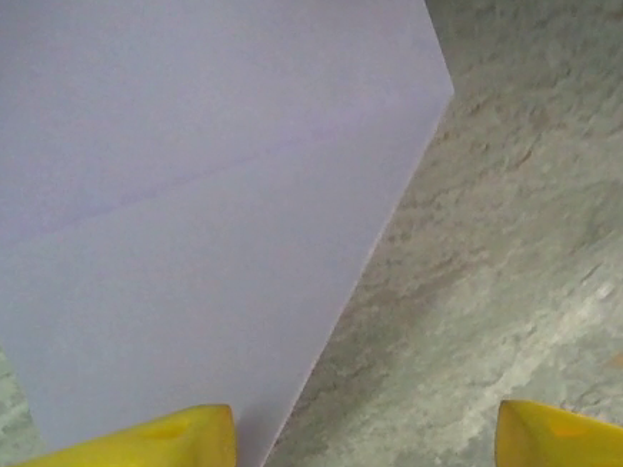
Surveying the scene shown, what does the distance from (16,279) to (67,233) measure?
0.58 inches

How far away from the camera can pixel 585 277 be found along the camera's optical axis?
5.23 inches

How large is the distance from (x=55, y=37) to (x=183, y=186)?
0.145 ft

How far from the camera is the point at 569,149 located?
13.4 centimetres

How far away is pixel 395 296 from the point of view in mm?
131

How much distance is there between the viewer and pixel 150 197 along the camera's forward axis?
12.4 cm

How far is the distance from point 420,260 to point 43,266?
3.29 inches

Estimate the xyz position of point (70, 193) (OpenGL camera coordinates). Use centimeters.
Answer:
(-5.2, 0.9, -12.6)

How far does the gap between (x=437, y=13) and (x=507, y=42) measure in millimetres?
19

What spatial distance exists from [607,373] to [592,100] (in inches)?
2.68

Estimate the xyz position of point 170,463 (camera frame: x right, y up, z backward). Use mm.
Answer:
(-18, -29, -72)

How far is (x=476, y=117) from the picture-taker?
134 millimetres

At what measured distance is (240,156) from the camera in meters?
0.123

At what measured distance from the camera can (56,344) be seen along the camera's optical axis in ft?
0.403

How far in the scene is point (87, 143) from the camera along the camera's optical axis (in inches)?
4.95

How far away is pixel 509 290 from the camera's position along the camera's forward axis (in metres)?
0.132

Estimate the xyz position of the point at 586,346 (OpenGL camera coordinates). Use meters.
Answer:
(0.067, -0.028, -0.132)

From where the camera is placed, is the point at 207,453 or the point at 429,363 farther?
the point at 429,363

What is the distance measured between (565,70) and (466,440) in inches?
3.70

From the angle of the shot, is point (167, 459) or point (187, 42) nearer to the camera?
point (167, 459)
